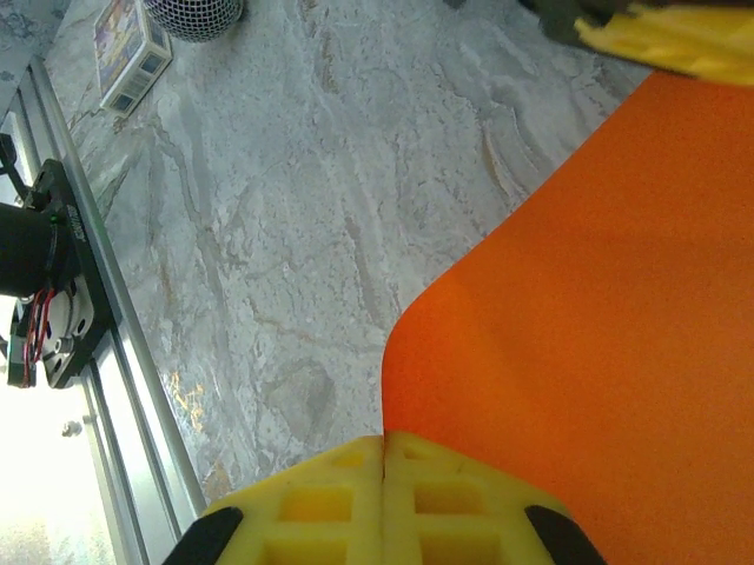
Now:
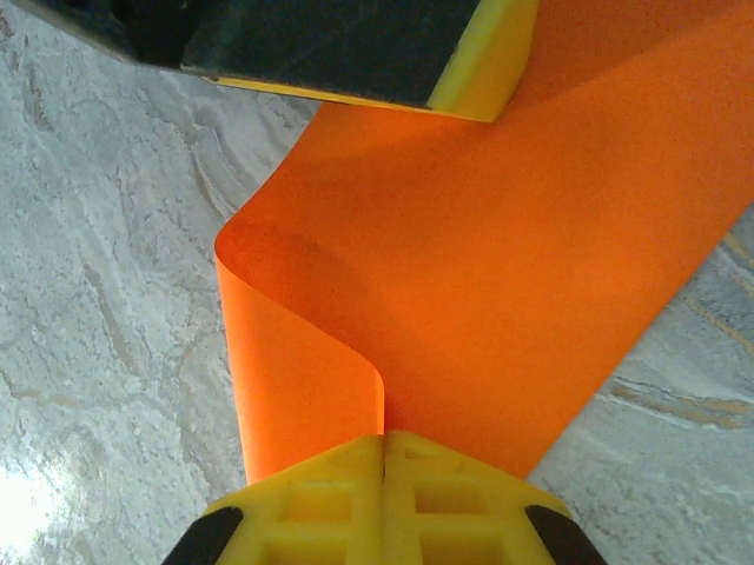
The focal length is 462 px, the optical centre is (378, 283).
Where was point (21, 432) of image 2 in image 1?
[258, 353]
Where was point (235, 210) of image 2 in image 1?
[522, 190]
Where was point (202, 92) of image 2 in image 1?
[505, 71]
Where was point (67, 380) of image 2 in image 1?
[309, 318]
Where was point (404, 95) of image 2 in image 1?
moved
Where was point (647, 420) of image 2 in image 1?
out of view
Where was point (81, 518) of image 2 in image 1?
[300, 443]
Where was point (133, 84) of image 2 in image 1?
[429, 57]
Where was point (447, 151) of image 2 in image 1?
out of view
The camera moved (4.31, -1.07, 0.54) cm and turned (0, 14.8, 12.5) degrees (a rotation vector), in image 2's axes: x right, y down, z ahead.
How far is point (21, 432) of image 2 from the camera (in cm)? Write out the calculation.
In image 1: (258, 353)
Lens distortion: small
With the camera's turn undone = (258, 353) rotated by (0, -14.8, -12.5) degrees = (140, 401)
Parallax in x = 140 − 21 = 119 px
Pixels from centre = 140 − 378 = -238 px
Depth = (focal length × move right − pixels from centre × move ahead) / parallax = (462 × 4.31 − (-238) × 0.54) / 119 = (1991.22 − (-128.52)) / 119 = 2119.74 / 119 = 17.8 cm
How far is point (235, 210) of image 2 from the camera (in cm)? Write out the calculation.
In image 1: (522, 190)
Lens distortion: small
With the camera's turn undone = (522, 190) rotated by (0, -14.8, -12.5) degrees = (377, 178)
Parallax in x = 377 − 235 = 142 px
Pixels from centre = 377 − 378 = -1 px
Depth = (focal length × move right − pixels from centre × move ahead) / parallax = (462 × 4.31 − (-1) × 0.54) / 142 = (1991.22 − (-0.54)) / 142 = 1991.76 / 142 = 14.0 cm
